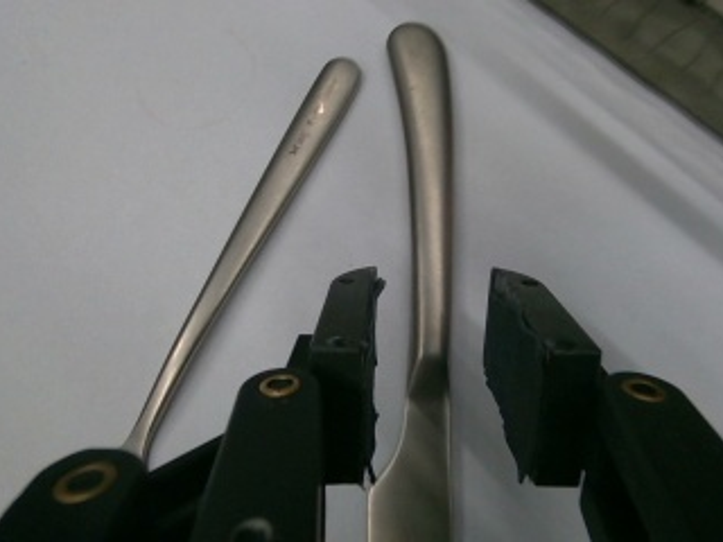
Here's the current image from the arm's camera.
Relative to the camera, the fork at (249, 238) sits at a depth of 5.6 in.
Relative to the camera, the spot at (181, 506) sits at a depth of 2.6 in.
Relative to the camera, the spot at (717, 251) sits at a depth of 5.1 in.
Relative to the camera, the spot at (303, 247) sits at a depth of 5.6 in.
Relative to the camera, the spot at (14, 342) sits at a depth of 5.6 in.
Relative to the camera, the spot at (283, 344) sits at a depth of 5.3 in.
